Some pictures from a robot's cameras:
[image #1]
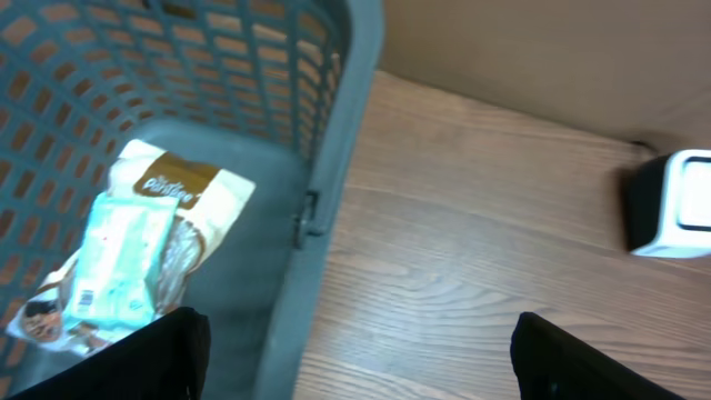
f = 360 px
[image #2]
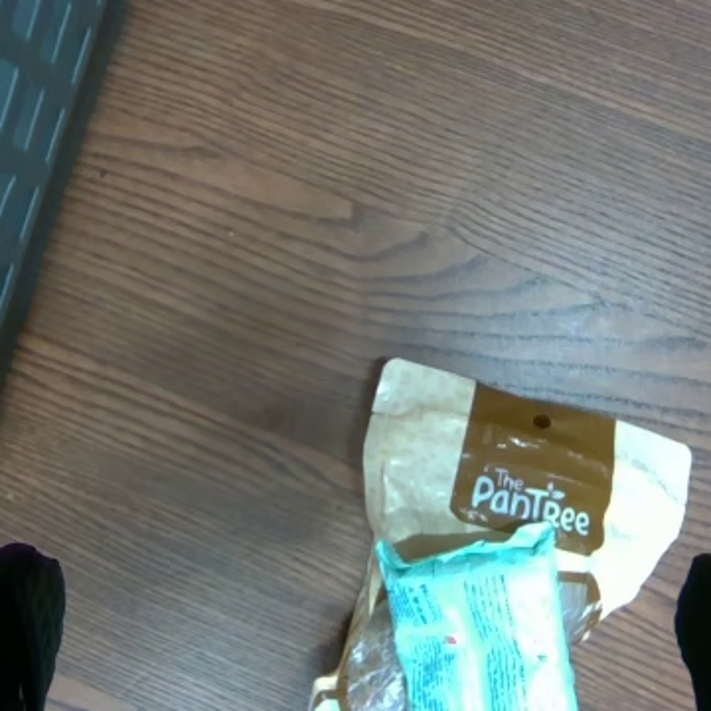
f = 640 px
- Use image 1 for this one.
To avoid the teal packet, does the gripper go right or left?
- Right
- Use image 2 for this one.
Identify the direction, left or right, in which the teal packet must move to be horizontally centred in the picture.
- Left
